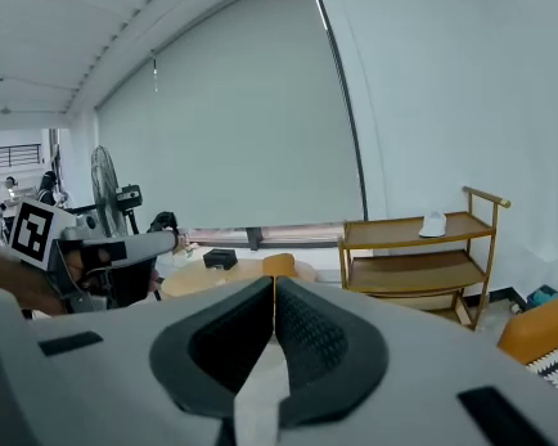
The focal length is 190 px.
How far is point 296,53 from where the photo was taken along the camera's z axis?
0.98 metres

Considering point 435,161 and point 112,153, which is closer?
point 435,161

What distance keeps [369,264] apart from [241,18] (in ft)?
6.39

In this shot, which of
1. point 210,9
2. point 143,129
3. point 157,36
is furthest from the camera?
point 143,129

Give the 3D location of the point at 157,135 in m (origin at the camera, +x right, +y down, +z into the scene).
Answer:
(-1.257, -0.852, 1.669)

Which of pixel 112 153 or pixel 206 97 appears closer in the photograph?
pixel 206 97

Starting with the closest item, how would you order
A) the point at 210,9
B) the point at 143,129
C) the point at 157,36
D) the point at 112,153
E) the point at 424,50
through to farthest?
the point at 424,50
the point at 210,9
the point at 157,36
the point at 143,129
the point at 112,153

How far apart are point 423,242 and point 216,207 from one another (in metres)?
1.48

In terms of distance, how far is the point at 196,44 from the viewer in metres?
1.19

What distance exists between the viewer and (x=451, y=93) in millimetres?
642

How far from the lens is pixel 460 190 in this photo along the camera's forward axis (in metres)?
0.79

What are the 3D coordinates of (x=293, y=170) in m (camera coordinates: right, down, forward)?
(0.101, -0.353, 1.274)

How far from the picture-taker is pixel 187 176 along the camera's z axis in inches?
65.41

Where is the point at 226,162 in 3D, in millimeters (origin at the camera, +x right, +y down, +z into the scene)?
(-412, -467, 1448)

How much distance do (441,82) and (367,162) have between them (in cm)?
58.7

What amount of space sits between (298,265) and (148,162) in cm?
192.2

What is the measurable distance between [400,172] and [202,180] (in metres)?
1.49

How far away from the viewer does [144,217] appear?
2.16 meters

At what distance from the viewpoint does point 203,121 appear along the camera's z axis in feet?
4.62

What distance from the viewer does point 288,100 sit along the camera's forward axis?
1120mm

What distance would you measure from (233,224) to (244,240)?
0.22 metres

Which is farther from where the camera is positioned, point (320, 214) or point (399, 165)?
point (320, 214)

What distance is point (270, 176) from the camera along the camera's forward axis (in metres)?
1.35
